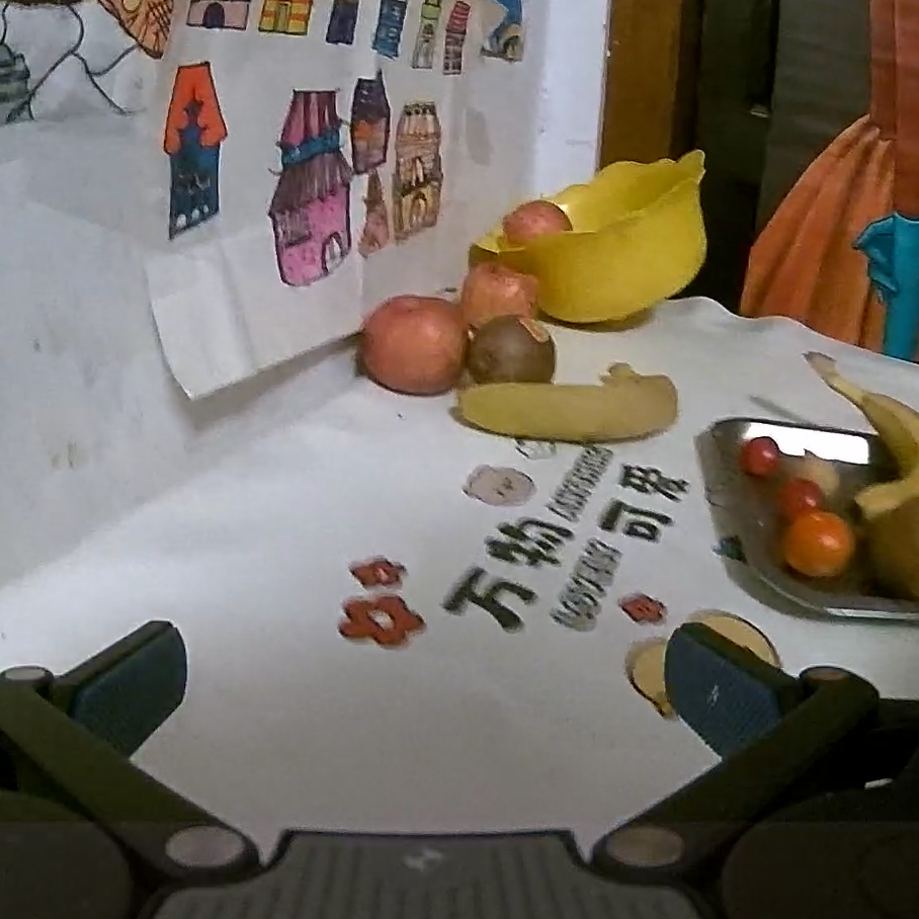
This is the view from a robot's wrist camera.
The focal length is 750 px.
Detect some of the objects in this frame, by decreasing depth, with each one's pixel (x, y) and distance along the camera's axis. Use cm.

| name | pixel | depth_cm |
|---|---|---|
| red apple | [532, 220] | 63.2 |
| red apple | [490, 289] | 57.8 |
| yellow plastic bowl | [638, 237] | 55.5 |
| red apple | [410, 344] | 45.5 |
| brown kiwi | [505, 348] | 45.0 |
| yellow banana | [625, 404] | 42.6 |
| red cherry tomato | [760, 456] | 39.6 |
| red cherry tomato | [796, 497] | 34.9 |

